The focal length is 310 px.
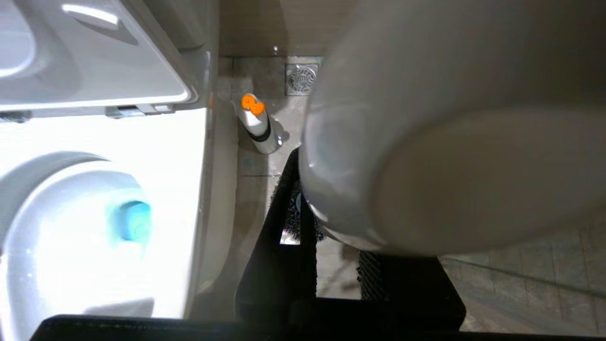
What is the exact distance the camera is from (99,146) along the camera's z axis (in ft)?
1.452

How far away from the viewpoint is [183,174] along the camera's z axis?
1.455ft

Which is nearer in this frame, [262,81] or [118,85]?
[118,85]

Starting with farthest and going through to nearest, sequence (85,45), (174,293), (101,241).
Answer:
(101,241)
(174,293)
(85,45)

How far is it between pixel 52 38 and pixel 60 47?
1.2 cm

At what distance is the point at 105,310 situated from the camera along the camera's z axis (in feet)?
1.734

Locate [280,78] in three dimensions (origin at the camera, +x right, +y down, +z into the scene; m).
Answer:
(-0.072, -0.279, 0.925)

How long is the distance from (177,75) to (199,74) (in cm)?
7.3

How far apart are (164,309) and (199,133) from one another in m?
0.249

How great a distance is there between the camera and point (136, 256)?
588mm

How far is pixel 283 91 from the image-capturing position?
0.929 meters

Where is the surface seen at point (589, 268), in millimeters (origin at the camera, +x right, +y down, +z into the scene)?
(694, 241, 734)

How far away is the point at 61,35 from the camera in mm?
279

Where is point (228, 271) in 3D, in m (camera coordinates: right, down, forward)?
(-0.205, 0.273, 0.821)

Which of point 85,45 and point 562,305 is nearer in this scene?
point 85,45

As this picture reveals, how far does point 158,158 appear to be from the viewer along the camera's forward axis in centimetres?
44.5

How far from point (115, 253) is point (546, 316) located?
0.972m

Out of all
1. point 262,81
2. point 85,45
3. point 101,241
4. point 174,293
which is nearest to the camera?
point 85,45

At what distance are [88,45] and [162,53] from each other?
6.7 cm

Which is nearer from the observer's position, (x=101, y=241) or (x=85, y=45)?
(x=85, y=45)

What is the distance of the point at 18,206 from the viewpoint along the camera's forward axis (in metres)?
0.471

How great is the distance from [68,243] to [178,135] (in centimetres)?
31.1

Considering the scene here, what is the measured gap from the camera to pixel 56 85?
1.141 feet
